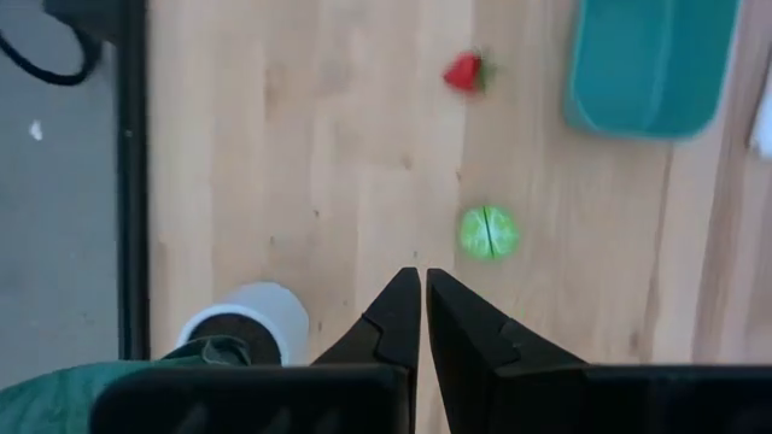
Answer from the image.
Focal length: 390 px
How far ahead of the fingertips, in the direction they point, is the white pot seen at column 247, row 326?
Approximately 0.166 m
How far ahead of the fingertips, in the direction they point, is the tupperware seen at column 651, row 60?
Approximately 0.275 m
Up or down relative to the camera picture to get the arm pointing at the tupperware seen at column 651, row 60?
Up
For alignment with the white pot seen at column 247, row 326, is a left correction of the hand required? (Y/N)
Y
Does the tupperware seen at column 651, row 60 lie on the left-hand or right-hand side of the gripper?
Right
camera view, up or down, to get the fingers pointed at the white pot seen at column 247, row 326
Down
